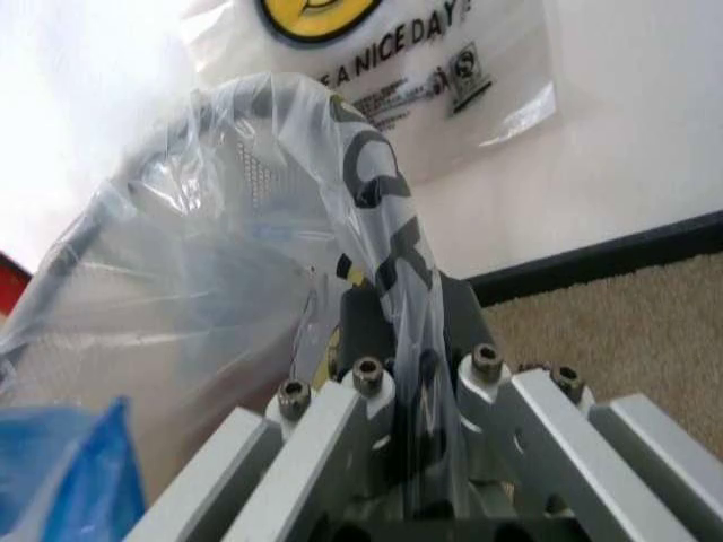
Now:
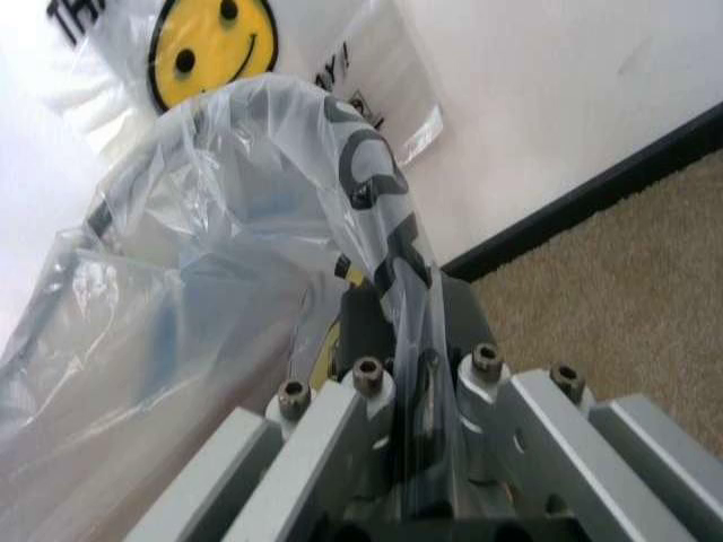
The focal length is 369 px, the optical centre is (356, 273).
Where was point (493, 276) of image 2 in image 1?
[563, 293]
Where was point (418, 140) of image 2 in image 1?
[522, 118]
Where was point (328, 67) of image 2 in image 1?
[447, 5]
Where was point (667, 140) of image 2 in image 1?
out of view
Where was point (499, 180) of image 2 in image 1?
[598, 188]
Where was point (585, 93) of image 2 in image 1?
out of view
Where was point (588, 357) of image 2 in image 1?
[667, 408]
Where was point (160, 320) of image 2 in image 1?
[264, 200]
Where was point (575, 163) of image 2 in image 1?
[690, 191]
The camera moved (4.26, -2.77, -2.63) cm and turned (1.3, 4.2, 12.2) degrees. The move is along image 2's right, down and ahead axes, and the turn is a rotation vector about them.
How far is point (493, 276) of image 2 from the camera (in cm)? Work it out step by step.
Same point in image 1: (563, 293)
Lens distortion: small
With the camera's turn undone = (563, 293) rotated by (-1.3, -4.2, -12.2) degrees = (529, 261)
Parallax in x = 529 - 493 = 36 px
Pixels from centre = 529 - 356 = 173 px
Depth = (focal length · move right - pixels from centre · move ahead) / parallax = (369 · 4.26 - 173 · (-2.63)) / 36 = (1571.94 - (-454.99)) / 36 = 2026.93 / 36 = 56.3 cm
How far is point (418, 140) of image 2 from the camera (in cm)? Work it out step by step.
Same point in image 1: (522, 118)
Lens distortion: small, but non-square pixels can throw off triangulation
Depth ≈ 40.1 cm
